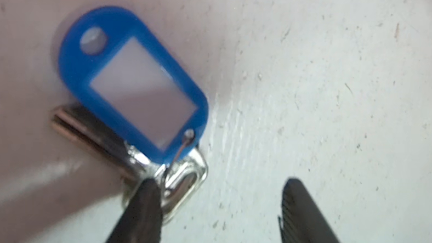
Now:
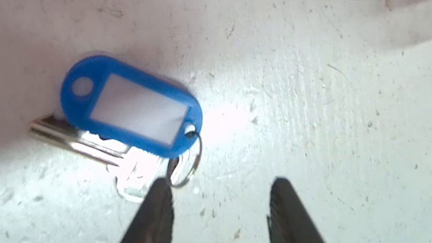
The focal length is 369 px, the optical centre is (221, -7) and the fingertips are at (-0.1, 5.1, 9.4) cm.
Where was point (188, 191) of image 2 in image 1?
[209, 200]
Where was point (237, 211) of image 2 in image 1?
[243, 224]
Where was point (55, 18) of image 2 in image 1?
out of view
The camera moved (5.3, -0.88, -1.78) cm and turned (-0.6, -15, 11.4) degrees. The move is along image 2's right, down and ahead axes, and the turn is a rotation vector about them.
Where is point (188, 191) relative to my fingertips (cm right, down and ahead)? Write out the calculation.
Match in image 1: (209, 200)
Lens distortion: small
Without the rotation = (209, 200) rotated by (0.6, 15, -11.4) degrees = (349, 192)
Disparity in x = 349 - 188 = 161 px
Pixels from centre = 349 - 221 = 128 px
Depth = (focal length × move right - pixels from centre × move ahead) / disparity = (369 × 5.3 - 128 × (-1.78)) / 161 = (1955.7 - (-227.84)) / 161 = 2183.54 / 161 = 13.6 cm
Right of the camera ≈ -1.2 cm
Down from the camera ≈ 6.8 cm
From the fingertips = (right, down, depth) - fingertips = (-1.2, 6.8, 13.6) - (-0.1, 5.1, 9.4) = (-1.1, 1.7, 4.2) cm
Would closing now pinch that exact spot? no
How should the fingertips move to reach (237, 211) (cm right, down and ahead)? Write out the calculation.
Match in image 1: (243, 224)
Lens distortion: small
Without the rotation = (243, 224) rotated by (0.6, 15, -11.4) degrees = (392, 215)
Disparity in x = 392 - 237 = 155 px
Pixels from centre = 392 - 221 = 171 px
Depth = (focal length × move right - pixels from centre × move ahead) / disparity = (369 × 5.3 - 171 × (-1.78)) / 155 = (1955.7 - (-304.38)) / 155 = 2260.08 / 155 = 14.6 cm
Right of the camera ≈ 0.6 cm
Down from the camera ≈ 8.1 cm
From the fingertips = (right, down, depth) - fingertips = (0.6, 8.1, 14.6) - (-0.1, 5.1, 9.4) = (0.7, 3.0, 5.2) cm
Would closing now pinch that exact spot? no
